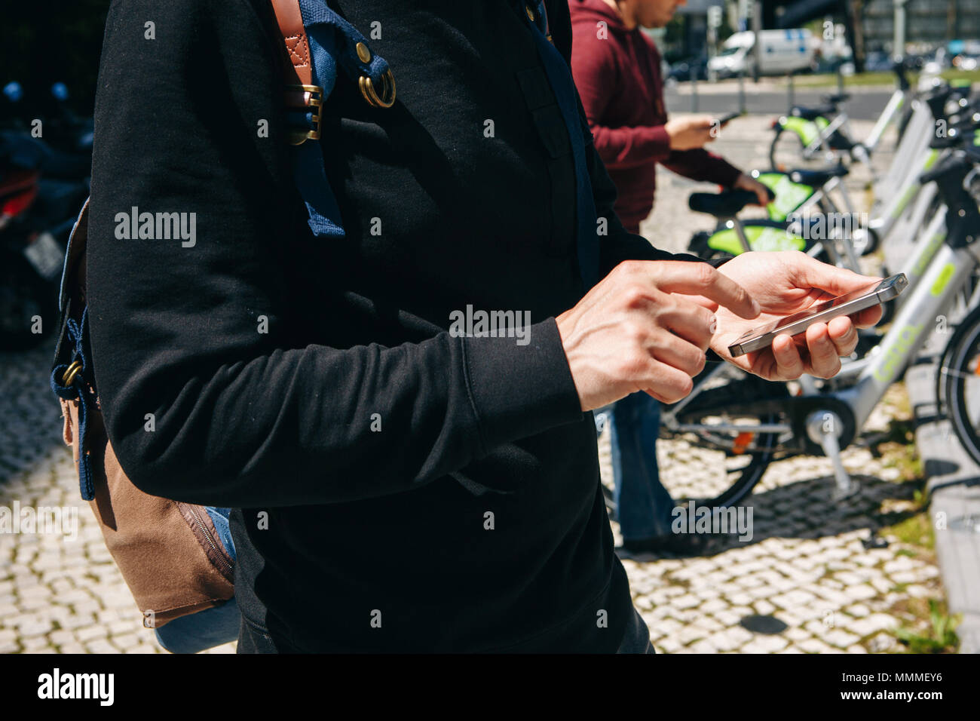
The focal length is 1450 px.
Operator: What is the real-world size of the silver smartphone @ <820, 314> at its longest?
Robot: 12 centimetres
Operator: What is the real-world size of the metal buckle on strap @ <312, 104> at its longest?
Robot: 3 centimetres
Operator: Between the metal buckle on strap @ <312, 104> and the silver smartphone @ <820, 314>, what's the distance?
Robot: 34 centimetres
